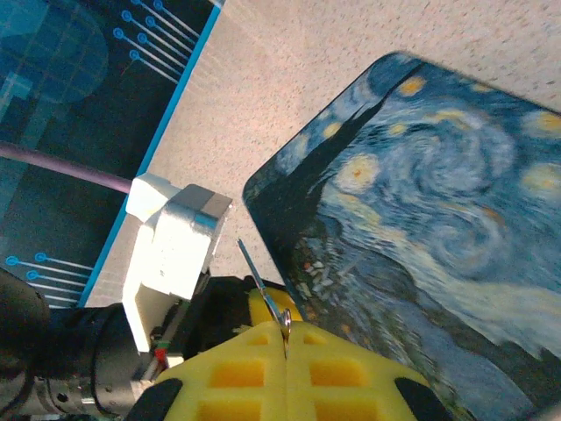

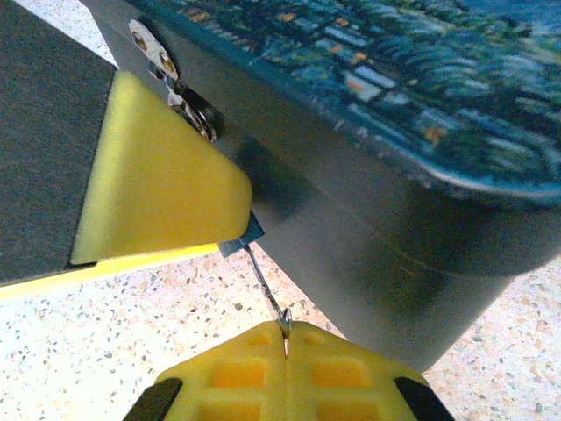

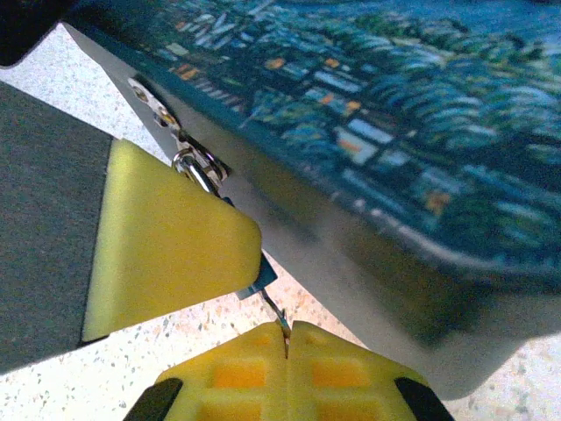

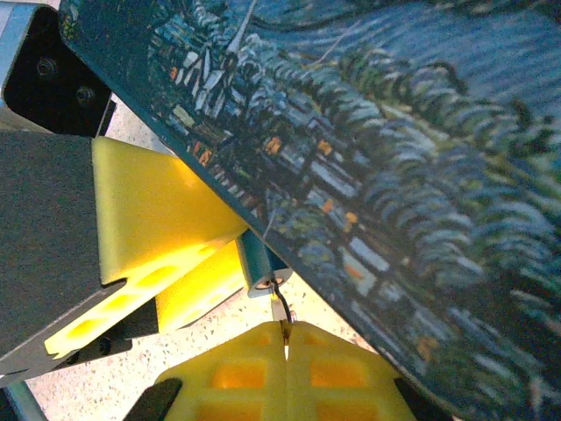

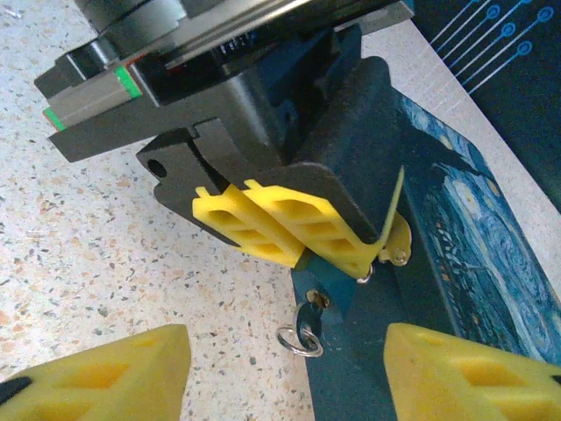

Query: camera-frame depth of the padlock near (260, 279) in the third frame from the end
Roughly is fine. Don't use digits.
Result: eight centimetres
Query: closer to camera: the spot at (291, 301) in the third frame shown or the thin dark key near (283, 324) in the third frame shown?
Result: the thin dark key near (283, 324) in the third frame shown
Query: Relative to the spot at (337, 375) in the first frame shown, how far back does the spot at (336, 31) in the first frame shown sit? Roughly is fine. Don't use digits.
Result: thirty centimetres
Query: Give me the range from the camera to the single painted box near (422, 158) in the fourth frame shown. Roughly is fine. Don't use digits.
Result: five centimetres
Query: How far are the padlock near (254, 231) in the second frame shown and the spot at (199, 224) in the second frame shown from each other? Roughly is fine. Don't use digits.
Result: two centimetres
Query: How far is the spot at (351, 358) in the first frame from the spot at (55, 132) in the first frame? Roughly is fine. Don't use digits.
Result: seventy-two centimetres
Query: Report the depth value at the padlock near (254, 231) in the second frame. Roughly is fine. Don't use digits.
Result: nine centimetres
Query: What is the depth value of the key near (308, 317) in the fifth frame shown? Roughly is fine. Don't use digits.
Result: eleven centimetres
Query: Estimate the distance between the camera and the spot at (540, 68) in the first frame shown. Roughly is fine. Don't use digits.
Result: twenty-one centimetres
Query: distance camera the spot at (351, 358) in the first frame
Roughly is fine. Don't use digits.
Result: seven centimetres
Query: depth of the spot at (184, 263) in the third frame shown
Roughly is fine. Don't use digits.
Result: six centimetres
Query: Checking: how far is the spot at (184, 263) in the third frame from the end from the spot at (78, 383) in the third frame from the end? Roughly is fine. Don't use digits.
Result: sixteen centimetres
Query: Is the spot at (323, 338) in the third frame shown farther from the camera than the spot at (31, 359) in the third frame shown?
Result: yes
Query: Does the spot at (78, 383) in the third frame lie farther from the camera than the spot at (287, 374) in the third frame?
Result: yes
